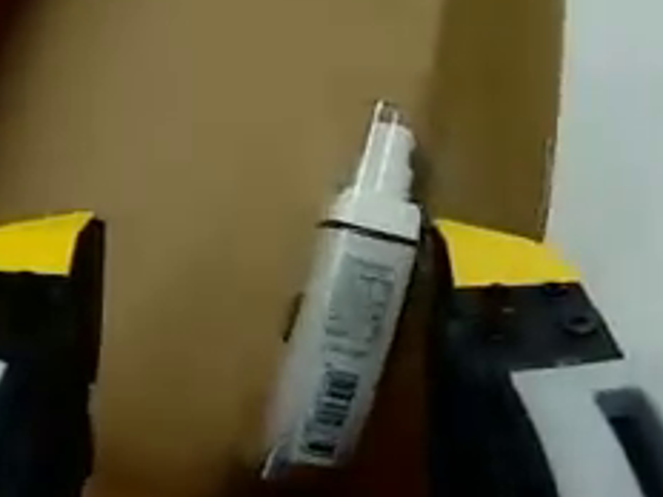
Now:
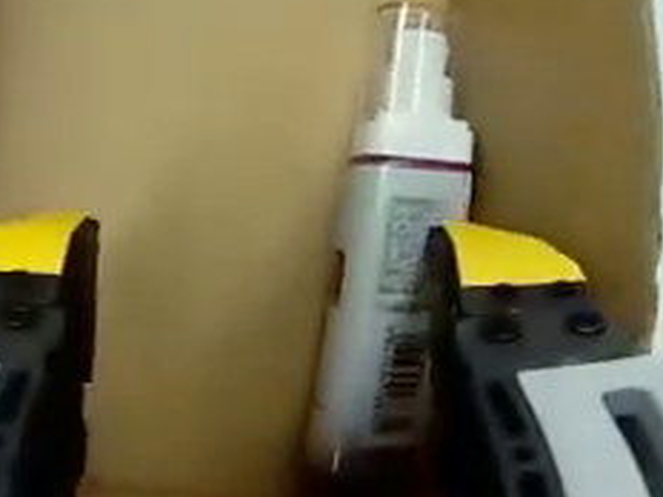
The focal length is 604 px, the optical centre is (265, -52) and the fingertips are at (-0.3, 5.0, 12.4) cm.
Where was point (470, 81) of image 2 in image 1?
[427, 172]
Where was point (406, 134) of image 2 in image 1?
[367, 208]
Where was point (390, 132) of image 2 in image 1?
[354, 205]
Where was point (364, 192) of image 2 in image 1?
[325, 250]
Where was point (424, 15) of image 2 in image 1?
[395, 114]
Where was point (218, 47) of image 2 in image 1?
[228, 113]
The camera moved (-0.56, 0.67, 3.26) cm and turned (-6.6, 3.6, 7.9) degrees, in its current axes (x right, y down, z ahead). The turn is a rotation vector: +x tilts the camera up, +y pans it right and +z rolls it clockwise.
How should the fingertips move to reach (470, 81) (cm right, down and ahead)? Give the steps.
Same point in image 1: (427, 172)
Lens distortion: too large to triangulate
Depth ≈ 15.2 cm
Right of the camera ≈ 5.5 cm
Down from the camera ≈ 3.5 cm
From the fingertips = (right, down, depth) - fingertips = (5.5, 3.5, 15.2) - (-0.3, 5.0, 12.4) = (5.8, -1.5, 2.8) cm
Between the fingers? no
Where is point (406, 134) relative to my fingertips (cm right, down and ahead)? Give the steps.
Same point in image 1: (367, 208)
Lens distortion: too large to triangulate
Depth ≈ 13.4 cm
Right of the camera ≈ 3.3 cm
Down from the camera ≈ 4.3 cm
From the fingertips = (right, down, depth) - fingertips = (3.3, 4.3, 13.4) - (-0.3, 5.0, 12.4) = (3.6, -0.7, 1.0) cm
Between the fingers? maybe
